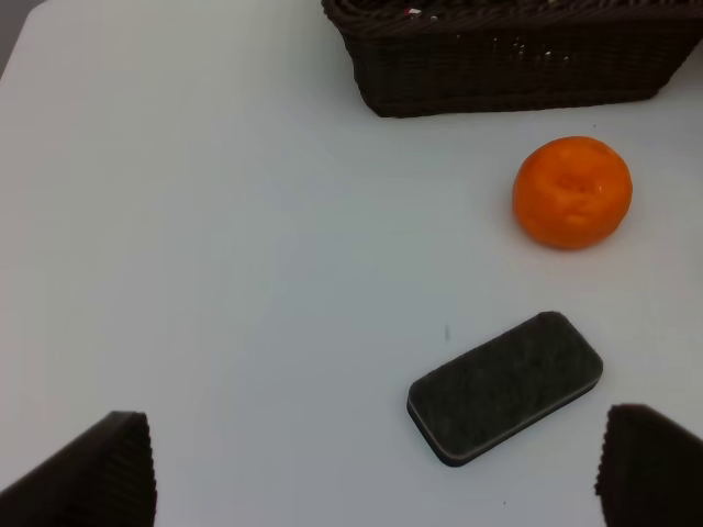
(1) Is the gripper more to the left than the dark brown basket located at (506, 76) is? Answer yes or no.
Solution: yes
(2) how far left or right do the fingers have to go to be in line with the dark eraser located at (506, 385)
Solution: 8.3 centimetres to the right
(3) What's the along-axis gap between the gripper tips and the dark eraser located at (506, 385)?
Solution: roughly 21.9 centimetres
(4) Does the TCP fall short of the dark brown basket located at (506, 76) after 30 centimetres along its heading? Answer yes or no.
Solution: yes
